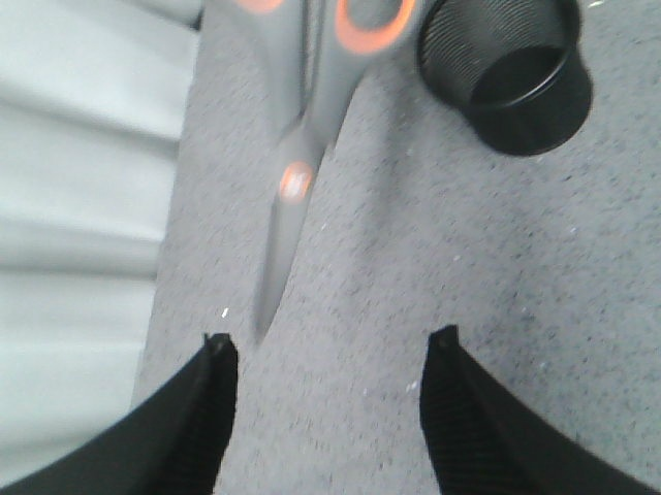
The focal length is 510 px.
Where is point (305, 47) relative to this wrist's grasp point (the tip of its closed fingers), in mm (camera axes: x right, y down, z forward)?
(-9, -97, 65)

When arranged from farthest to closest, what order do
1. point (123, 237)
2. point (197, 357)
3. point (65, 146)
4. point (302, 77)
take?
1. point (123, 237)
2. point (65, 146)
3. point (302, 77)
4. point (197, 357)

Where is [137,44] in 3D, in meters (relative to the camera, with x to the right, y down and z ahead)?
(-0.185, -0.175, 0.492)

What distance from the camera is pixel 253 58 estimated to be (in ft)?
1.686

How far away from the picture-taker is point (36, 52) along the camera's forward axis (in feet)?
1.383

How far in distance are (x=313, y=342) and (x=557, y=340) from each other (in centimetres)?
18.2

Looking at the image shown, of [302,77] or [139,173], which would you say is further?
[139,173]

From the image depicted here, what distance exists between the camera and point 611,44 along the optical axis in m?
0.338

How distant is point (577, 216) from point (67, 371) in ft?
1.419

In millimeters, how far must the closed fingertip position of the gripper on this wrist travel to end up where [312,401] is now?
305

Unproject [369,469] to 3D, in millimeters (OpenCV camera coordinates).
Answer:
(27, 174, 367)

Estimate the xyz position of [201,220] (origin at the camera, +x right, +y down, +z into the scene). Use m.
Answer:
(-0.129, -0.007, 0.507)

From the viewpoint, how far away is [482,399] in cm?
8.5

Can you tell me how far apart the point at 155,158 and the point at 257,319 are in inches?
8.30

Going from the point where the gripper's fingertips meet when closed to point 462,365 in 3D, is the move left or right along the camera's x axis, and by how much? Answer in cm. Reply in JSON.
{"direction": "right", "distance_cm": 2.5}

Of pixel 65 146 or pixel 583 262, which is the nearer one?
pixel 583 262

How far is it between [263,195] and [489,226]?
0.687ft

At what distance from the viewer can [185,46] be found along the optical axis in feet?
1.796

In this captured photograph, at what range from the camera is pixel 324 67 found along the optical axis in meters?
0.176

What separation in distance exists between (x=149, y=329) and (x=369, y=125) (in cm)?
29.8

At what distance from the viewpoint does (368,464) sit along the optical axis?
1.210 ft

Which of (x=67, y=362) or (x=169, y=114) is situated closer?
(x=67, y=362)

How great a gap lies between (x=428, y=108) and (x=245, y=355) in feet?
0.849

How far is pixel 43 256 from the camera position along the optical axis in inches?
17.67

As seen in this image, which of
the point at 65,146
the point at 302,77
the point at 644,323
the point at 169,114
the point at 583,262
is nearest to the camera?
the point at 302,77

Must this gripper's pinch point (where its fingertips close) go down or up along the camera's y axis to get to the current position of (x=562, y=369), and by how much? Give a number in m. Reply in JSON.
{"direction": "down", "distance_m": 0.055}

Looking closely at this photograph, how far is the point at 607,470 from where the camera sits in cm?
6.7
